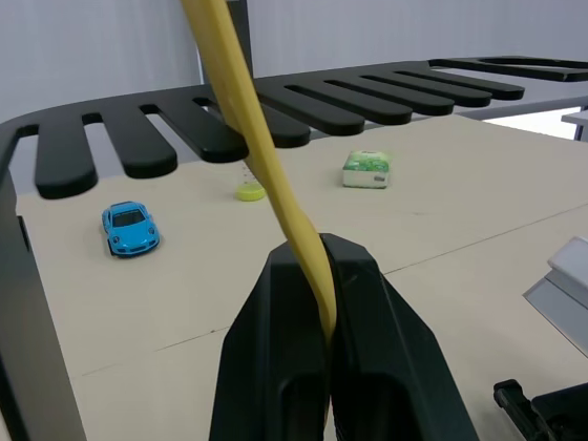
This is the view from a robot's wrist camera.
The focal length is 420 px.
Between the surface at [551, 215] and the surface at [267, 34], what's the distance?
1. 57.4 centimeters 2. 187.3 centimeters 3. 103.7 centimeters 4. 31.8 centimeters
1
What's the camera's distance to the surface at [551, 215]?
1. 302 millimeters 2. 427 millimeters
2
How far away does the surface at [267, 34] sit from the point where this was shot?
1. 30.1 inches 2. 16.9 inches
1
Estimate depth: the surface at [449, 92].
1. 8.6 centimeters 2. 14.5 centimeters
1
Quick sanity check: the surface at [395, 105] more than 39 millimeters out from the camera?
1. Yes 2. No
1
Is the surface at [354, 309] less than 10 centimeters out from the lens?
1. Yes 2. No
1
